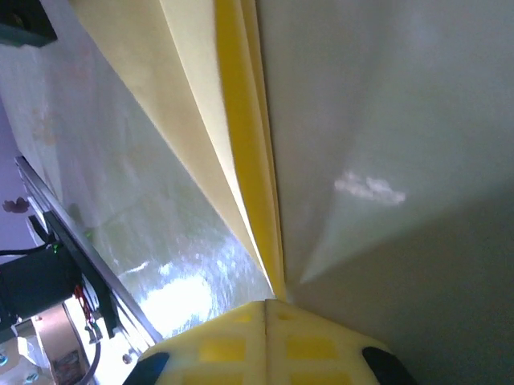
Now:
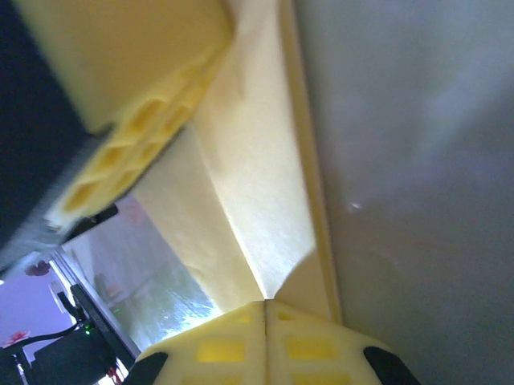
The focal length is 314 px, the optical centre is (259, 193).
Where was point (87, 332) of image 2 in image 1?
[55, 251]
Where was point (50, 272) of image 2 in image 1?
[29, 209]
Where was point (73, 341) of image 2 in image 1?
[40, 259]
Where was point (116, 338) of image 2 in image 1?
[83, 257]
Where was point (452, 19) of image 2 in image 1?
out of view
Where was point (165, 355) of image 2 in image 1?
on the gripper
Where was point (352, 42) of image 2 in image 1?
out of view
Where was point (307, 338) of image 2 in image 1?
moved
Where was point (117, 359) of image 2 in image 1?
[83, 277]
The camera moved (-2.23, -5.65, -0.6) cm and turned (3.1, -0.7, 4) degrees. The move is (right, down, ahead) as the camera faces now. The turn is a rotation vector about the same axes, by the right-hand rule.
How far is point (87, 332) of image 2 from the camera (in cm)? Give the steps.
In image 1: (55, 251)
Lens distortion: small
Without the rotation = (55, 251) rotated by (-3.1, 0.7, -4) degrees = (63, 282)
Disparity in y = 282 - 332 = -50 px
Pixels from centre = 282 - 193 = 89 px
Depth = (focal length * move down - pixels from centre * move ahead) / disparity = (314 * (-5.65) - 89 * (-0.6)) / (-50) = (-1774.1 - (-53.4)) / (-50) = -1720.7 / (-50) = 34.4 cm
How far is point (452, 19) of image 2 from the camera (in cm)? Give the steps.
In image 1: out of view, so can't triangulate
Depth ≈ 4.4 cm
